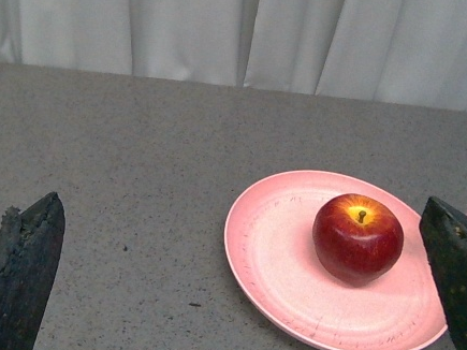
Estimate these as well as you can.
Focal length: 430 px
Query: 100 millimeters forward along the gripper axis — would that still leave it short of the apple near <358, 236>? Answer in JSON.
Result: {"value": true}
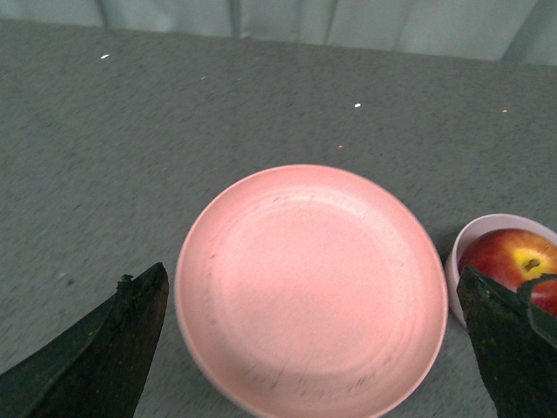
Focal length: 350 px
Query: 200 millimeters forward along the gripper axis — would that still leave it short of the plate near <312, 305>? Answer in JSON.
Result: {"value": false}
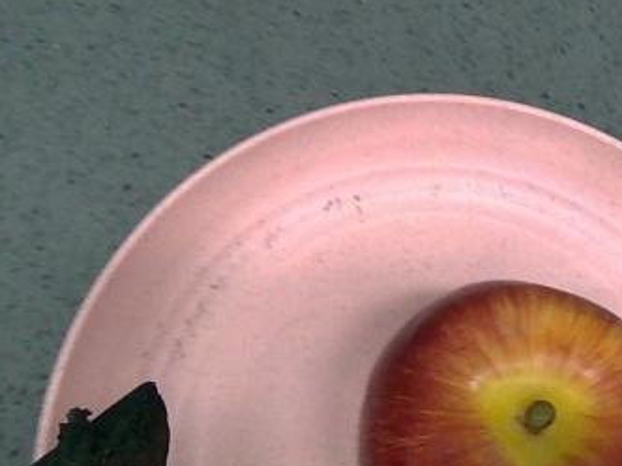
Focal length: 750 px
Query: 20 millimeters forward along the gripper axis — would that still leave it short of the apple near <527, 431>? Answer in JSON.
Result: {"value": true}
